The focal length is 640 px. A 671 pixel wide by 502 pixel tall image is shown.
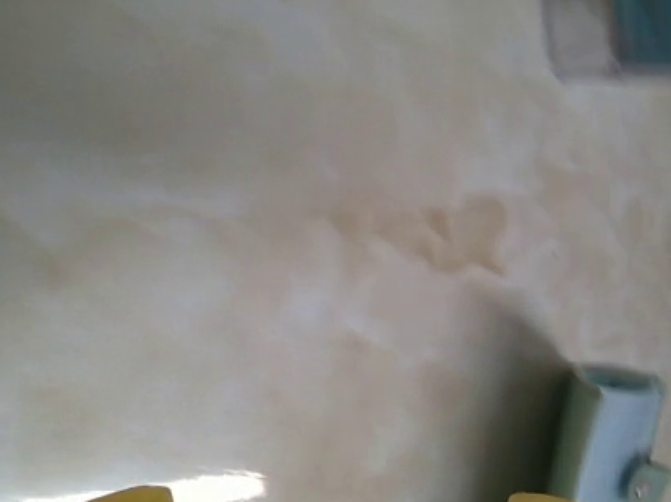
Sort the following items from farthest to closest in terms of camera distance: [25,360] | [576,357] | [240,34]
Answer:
[576,357]
[240,34]
[25,360]

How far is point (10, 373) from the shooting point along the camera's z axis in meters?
0.13

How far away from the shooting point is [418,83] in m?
0.19

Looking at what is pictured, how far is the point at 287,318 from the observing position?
17.1cm

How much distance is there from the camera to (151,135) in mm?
143

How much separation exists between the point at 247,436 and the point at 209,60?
0.313 ft

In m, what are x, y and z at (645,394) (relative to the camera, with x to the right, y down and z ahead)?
(0.137, 0.064, 0.277)

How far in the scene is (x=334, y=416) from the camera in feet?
0.61

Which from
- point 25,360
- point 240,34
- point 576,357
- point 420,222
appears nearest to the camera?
point 25,360

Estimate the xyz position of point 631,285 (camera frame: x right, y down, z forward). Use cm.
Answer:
(13.3, 1.6, 28.5)

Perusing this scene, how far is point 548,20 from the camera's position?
0.22 m

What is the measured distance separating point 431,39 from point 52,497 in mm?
157

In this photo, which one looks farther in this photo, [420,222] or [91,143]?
[420,222]

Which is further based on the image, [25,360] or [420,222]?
[420,222]

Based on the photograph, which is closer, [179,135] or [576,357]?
[179,135]

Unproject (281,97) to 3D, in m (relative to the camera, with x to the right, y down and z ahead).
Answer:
(-0.014, -0.038, 0.162)

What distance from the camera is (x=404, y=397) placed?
203 mm

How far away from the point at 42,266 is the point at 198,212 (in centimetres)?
3.7

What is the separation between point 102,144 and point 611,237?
21.2 cm

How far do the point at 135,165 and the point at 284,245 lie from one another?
4.4 cm

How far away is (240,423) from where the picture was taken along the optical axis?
16.6 cm

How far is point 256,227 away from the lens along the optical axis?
0.531 feet

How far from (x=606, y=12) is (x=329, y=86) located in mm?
91
